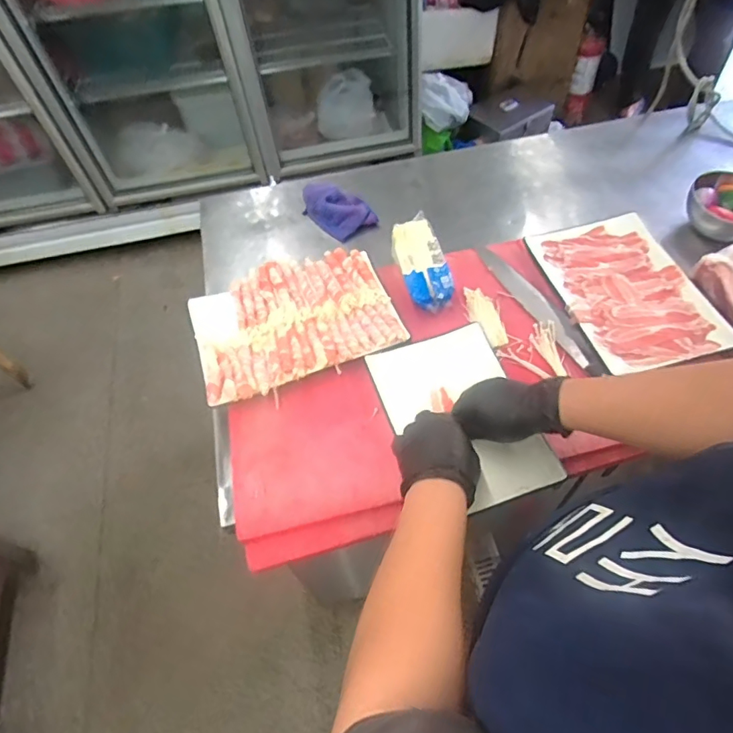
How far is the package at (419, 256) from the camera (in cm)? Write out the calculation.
Edges: (405, 222), (441, 309)
Real size ~ 14.9 cm
Size in the image = sqrt((441 - 405)**2 + (309 - 222)**2) = 94 px
Focal length ~ 500 px
Depth = focal length * real size / size in the image = 500 * 14.9 / 94 = 79.3 cm
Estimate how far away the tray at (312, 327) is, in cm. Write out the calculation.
Edges: (199, 357), (383, 287)
Real size ~ 29.4 cm
Size in the image = sqrt((383 - 199)**2 + (357 - 287)**2) = 197 px
Depth = focal length * real size / size in the image = 500 * 29.4 / 197 = 74.6 cm
